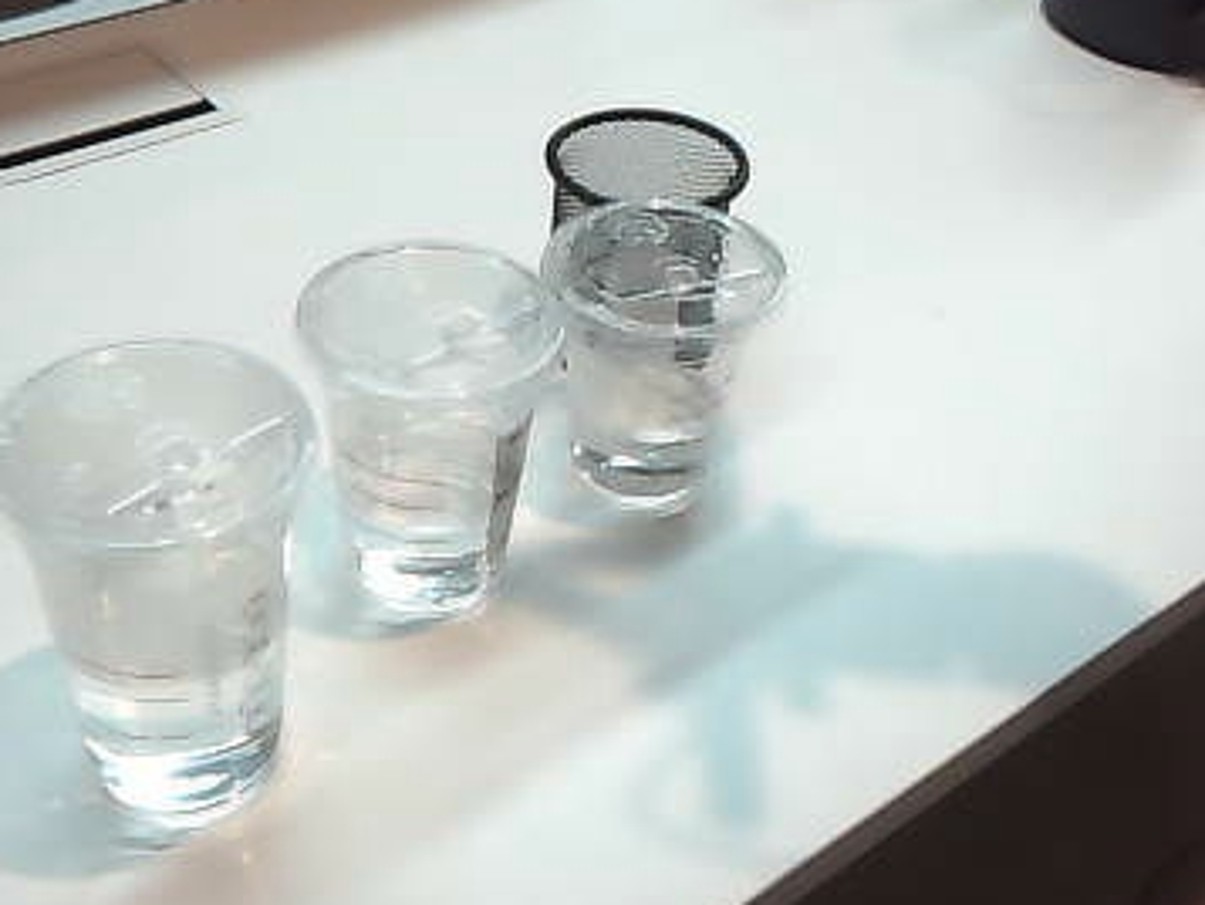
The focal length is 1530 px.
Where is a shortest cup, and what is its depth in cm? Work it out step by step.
Position in the image: (666, 281)
Opposite edges: (579, 474), (692, 203)
Size in pixels = √((692 − 579)² + (474 − 203)²) = 294 px
Physical size ≈ 12.2 cm
Depth = focal length × physical size ÷ size in pixels = 1530 × 12.2 ÷ 294 = 63.5 cm
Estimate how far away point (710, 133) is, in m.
0.71
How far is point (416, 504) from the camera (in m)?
0.55
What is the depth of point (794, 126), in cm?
91.9
